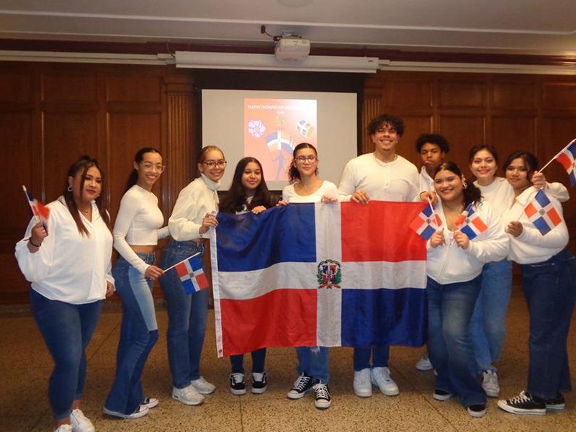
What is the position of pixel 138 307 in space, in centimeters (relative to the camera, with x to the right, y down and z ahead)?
(-78, 48, 241)

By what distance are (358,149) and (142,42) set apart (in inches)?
115

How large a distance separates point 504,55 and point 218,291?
5.37m

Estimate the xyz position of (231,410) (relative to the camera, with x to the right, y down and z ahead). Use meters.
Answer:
(-0.32, 1.09, 2.59)

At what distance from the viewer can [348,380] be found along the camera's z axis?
9.88 ft

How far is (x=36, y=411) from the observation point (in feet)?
8.56

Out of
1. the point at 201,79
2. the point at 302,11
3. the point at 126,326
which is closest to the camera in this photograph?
the point at 126,326

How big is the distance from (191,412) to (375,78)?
4707mm

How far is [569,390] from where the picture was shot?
262 cm

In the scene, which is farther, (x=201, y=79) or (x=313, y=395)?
(x=201, y=79)

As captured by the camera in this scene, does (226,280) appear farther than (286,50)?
No

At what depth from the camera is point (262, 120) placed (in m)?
5.72

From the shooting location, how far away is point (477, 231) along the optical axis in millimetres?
2430

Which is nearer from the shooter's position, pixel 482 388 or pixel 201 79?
pixel 482 388

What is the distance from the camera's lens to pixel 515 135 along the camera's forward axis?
623 cm

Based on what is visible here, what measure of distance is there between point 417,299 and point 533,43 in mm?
4533

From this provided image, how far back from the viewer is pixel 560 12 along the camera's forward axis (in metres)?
4.77

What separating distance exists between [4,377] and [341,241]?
8.15ft

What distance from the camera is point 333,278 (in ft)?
9.05

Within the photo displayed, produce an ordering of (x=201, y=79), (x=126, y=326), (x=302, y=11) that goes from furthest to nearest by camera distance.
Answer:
1. (x=201, y=79)
2. (x=302, y=11)
3. (x=126, y=326)

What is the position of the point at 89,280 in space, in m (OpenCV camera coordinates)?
(-0.92, 0.30, 2.14)

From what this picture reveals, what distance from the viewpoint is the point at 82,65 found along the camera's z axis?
555 cm

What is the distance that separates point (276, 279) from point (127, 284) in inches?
33.5
